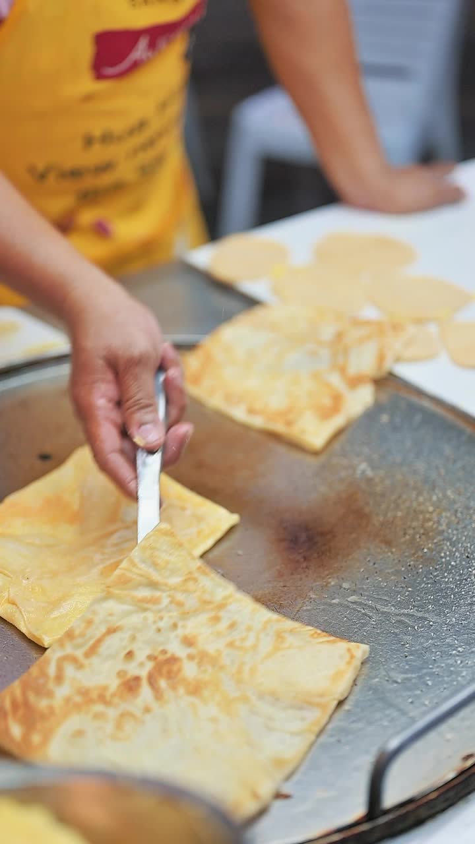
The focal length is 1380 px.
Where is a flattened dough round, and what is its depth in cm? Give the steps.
Location: (417, 297)
Opposite edges: (369, 292), (471, 301)
Apparent size = √((471 − 369)² + (301 − 292)²) = 102 px
True size ≈ 11.9 cm
Distance = focal length × true size / apparent size = 1380 × 11.9 / 102 = 161.0 cm
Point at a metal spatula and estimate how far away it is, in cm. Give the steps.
Location: (150, 473)
Opposite edges: (140, 540), (161, 370)
Apparent size = √((161 − 140)² + (540 − 370)²) = 171 px
True size ≈ 14.7 cm
Distance = focal length × true size / apparent size = 1380 × 14.7 / 171 = 118.6 cm
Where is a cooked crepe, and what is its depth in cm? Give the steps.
Location: (292, 370)
Opposite edges: (186, 376), (390, 363)
Apparent size = √((390 − 186)² + (376 − 363)²) = 204 px
True size ≈ 21.6 cm
Distance = focal length × true size / apparent size = 1380 × 21.6 / 204 = 146.1 cm
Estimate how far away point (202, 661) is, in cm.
107.9
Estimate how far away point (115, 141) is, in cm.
158.5
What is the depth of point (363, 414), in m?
1.41
